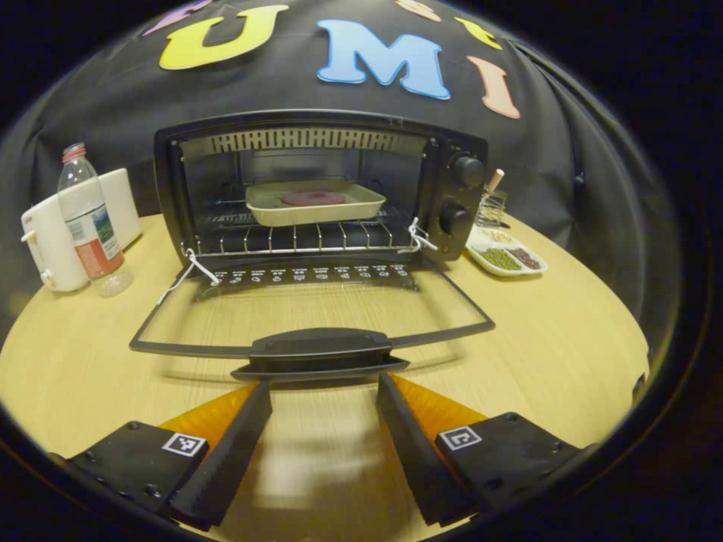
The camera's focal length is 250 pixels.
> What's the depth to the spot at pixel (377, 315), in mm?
236 mm.
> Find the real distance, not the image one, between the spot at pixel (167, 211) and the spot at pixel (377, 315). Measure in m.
0.251 m.
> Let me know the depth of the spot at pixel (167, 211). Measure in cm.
18.1 cm.
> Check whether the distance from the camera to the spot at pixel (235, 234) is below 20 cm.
No.
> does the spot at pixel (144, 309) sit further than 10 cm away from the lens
Yes.
